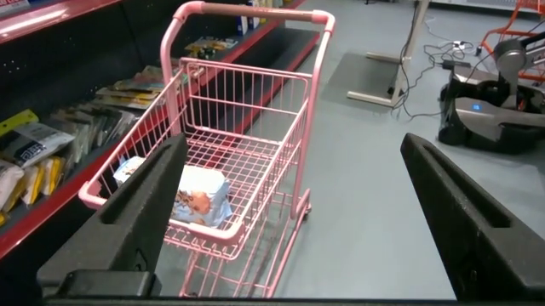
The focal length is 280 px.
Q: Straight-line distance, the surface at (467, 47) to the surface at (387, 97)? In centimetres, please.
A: It comes to 123.9 cm.
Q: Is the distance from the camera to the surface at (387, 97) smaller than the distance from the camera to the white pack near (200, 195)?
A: No.
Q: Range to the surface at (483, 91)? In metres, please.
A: I'd estimate 1.653 m.
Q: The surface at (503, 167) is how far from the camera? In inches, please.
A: It's roughly 57.1 in from the lens.
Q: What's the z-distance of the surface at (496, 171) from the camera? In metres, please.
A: 1.433 m or so.
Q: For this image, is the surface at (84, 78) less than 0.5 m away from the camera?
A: No.
